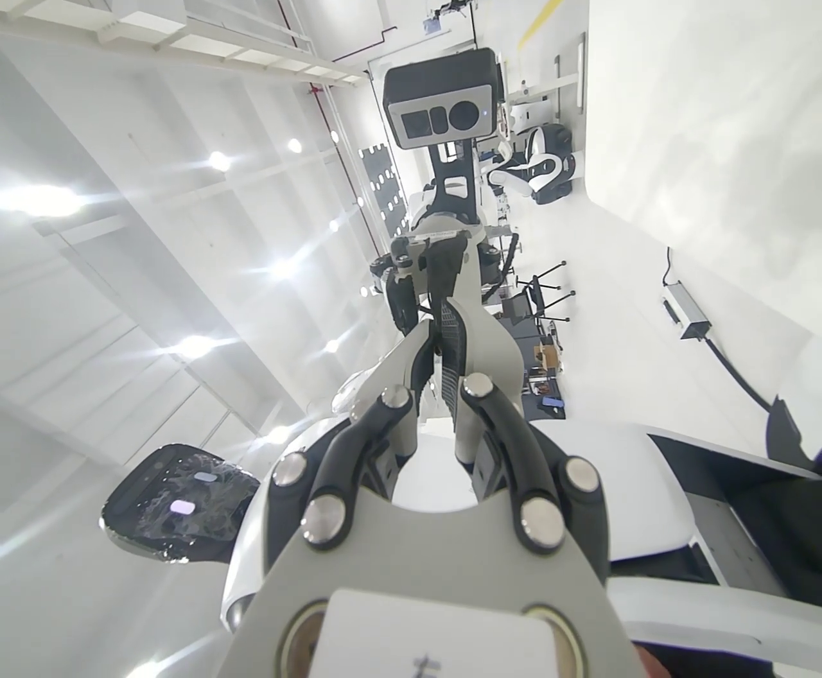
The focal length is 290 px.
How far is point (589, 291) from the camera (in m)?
2.809
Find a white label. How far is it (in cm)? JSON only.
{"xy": [372, 634], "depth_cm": 4.4}
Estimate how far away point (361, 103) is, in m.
6.217
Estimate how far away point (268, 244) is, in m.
4.670
